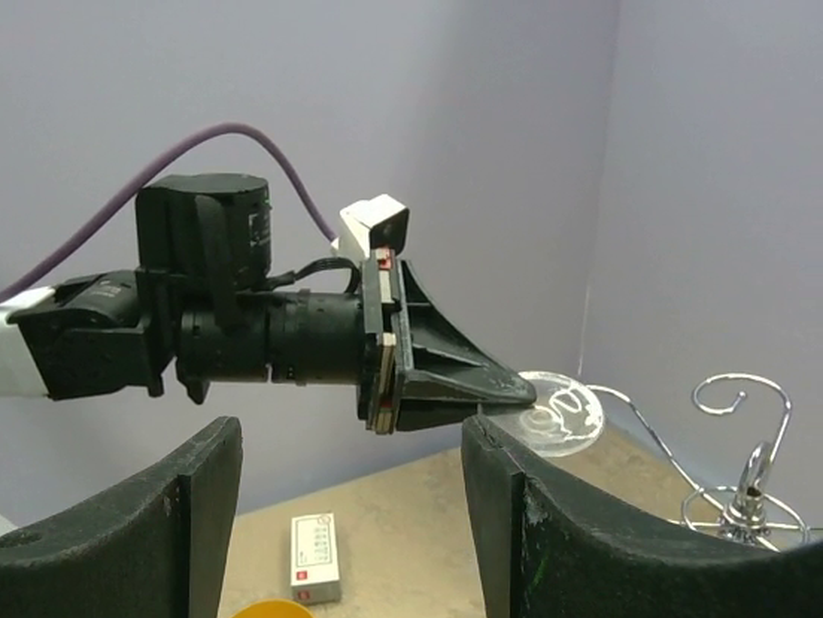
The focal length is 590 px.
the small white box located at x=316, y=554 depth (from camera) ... 70 centimeters
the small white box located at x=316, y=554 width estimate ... 5 centimeters
